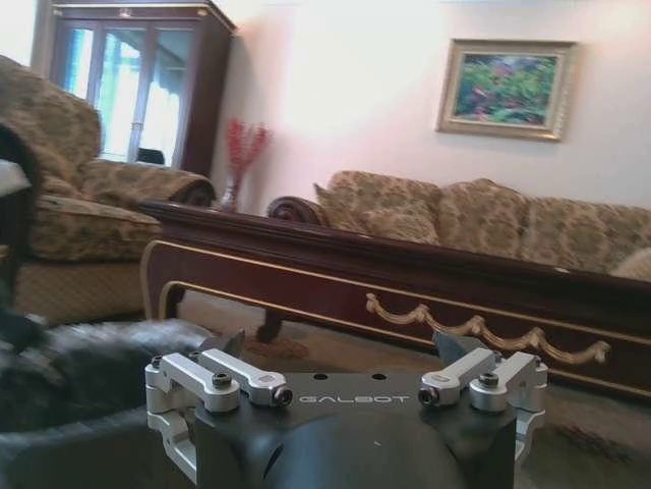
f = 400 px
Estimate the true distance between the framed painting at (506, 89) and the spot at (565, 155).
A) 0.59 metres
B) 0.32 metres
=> A
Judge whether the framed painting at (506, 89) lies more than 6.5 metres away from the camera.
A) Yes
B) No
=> B
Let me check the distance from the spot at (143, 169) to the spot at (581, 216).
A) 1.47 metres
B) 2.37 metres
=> B
